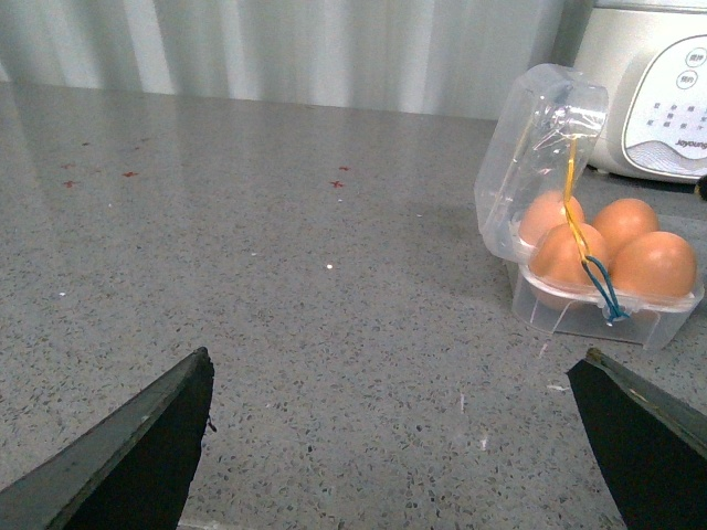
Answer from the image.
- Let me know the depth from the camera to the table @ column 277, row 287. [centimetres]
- approximately 29.3 centimetres
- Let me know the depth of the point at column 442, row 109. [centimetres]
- approximately 73.7 centimetres
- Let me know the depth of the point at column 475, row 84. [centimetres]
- approximately 71.3 centimetres
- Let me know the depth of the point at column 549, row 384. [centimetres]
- approximately 23.2 centimetres
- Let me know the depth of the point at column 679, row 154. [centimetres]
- approximately 45.7 centimetres
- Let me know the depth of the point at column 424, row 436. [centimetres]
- approximately 20.0 centimetres
